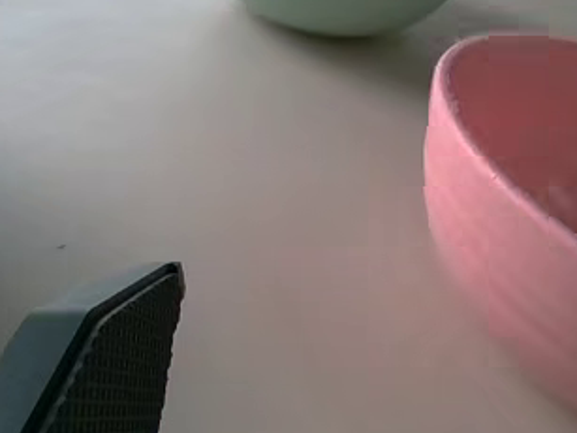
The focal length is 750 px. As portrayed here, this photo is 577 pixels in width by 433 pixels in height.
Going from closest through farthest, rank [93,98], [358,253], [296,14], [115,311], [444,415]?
1. [115,311]
2. [444,415]
3. [358,253]
4. [93,98]
5. [296,14]

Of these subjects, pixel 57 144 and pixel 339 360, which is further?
pixel 57 144

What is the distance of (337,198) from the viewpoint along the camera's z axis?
0.23 m

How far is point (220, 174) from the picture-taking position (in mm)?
235

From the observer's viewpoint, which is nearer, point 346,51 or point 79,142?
point 79,142

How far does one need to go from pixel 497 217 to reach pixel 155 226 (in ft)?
0.33

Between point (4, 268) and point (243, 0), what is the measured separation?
0.555 ft

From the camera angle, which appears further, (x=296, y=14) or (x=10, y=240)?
(x=296, y=14)

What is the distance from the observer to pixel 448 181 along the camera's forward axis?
167mm

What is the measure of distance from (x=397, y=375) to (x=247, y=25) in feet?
0.62

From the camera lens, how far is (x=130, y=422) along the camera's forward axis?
0.09 m

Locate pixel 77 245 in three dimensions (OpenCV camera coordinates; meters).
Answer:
(-0.054, 0.008, 0.200)

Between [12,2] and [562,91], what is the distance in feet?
0.69

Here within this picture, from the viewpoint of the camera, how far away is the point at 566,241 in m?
0.14

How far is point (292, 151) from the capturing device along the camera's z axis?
0.25 m

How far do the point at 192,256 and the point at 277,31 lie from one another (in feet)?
0.49

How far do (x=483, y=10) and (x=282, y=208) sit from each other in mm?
222

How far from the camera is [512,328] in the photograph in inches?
6.26

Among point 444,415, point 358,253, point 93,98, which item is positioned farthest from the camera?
point 93,98

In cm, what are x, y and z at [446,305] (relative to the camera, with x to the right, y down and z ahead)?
(4.4, 2.5, 20.4)

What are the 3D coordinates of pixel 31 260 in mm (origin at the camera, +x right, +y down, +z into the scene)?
(-64, 11, 193)

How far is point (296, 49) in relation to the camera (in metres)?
0.31

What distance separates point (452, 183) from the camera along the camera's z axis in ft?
0.54
